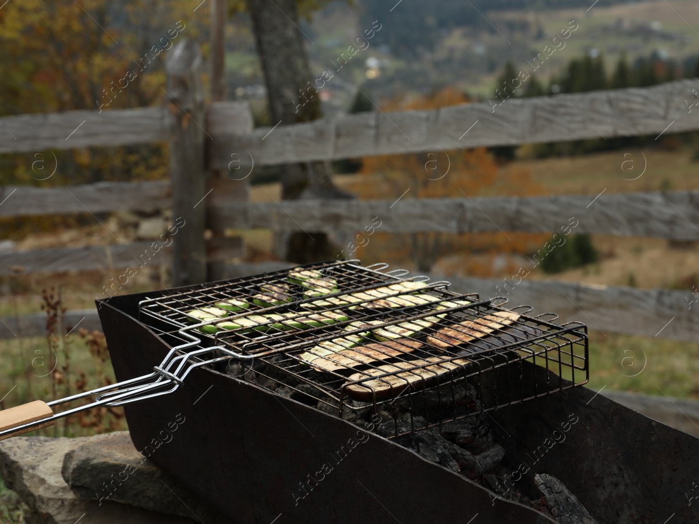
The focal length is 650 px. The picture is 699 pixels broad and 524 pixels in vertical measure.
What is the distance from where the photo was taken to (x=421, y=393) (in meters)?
2.01

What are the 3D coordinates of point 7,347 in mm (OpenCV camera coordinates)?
(-3566, 895, 6687)

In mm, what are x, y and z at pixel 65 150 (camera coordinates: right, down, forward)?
(-6061, -2380, 13735)

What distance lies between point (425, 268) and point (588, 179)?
896 centimetres

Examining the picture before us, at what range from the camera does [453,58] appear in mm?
20171

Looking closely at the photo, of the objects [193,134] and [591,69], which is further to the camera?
[591,69]

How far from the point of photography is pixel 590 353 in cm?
736

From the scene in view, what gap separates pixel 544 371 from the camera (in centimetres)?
211

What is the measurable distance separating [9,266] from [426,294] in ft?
13.4

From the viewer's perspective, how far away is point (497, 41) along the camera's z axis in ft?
68.5

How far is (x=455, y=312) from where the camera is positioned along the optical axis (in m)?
2.38

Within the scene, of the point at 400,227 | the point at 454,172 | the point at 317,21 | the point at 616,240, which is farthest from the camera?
the point at 317,21

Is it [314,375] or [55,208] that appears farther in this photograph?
[55,208]

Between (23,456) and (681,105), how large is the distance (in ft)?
12.2

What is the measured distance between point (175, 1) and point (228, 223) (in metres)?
9.89

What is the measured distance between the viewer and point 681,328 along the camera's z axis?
144 inches

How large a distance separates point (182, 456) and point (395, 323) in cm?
90

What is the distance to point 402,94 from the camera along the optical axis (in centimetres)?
1377

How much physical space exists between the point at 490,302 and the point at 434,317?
0.85 ft

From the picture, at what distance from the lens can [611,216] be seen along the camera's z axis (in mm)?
3763

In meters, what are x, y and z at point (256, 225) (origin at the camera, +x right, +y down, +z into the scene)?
(-0.74, -0.29, 5.14)

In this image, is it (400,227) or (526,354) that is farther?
(400,227)

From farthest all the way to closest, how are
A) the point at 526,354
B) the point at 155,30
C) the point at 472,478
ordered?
1. the point at 155,30
2. the point at 526,354
3. the point at 472,478
